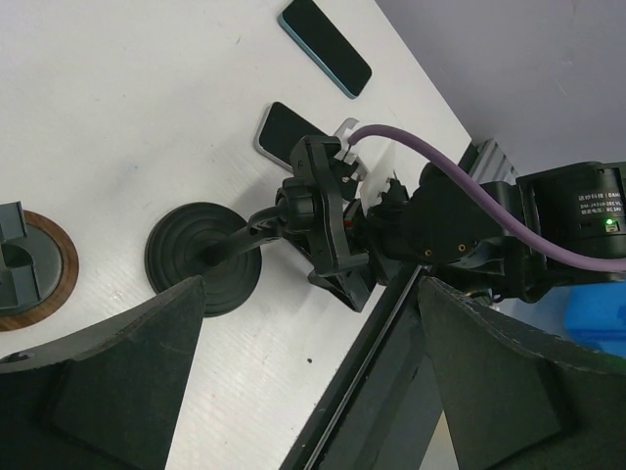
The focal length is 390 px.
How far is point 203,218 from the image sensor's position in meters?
0.372

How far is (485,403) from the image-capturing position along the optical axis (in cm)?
9.1

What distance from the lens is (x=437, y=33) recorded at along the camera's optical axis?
2.121 ft

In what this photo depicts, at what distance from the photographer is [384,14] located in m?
0.657

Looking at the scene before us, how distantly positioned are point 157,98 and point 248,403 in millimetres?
316

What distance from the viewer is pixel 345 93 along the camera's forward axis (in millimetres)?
529

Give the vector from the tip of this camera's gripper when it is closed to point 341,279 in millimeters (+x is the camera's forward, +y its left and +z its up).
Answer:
(190, -25, -17)

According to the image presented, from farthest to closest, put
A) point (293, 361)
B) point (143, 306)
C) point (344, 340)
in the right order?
point (344, 340) → point (293, 361) → point (143, 306)

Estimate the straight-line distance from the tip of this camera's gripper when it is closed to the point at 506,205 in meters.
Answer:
0.150

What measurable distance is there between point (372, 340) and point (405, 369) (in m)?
0.060

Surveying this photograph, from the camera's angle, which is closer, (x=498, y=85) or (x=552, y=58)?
(x=552, y=58)

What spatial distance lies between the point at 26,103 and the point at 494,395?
395 millimetres

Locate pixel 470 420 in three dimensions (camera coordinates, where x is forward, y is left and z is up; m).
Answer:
(0.099, -0.041, -0.047)

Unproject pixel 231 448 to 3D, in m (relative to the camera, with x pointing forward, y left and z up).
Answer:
(0.356, 0.078, -0.194)

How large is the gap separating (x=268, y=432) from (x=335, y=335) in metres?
0.125

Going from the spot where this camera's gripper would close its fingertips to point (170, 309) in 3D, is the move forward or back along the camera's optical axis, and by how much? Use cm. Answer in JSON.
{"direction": "back", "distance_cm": 3.6}

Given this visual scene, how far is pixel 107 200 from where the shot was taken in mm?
338

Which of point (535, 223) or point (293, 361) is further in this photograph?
point (293, 361)

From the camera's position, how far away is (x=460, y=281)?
20.97 inches

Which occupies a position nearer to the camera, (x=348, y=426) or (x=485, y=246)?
(x=485, y=246)

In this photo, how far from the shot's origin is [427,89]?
642mm

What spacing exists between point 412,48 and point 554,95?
0.250 m

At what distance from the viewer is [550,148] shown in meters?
0.682

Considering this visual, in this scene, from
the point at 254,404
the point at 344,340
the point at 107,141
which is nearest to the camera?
the point at 107,141

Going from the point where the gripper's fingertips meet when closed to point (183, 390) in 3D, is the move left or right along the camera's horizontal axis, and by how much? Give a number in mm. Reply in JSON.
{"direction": "left", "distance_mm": 42}

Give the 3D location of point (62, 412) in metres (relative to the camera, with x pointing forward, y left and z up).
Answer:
(0.066, 0.044, -0.030)

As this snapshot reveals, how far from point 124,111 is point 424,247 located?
303 mm
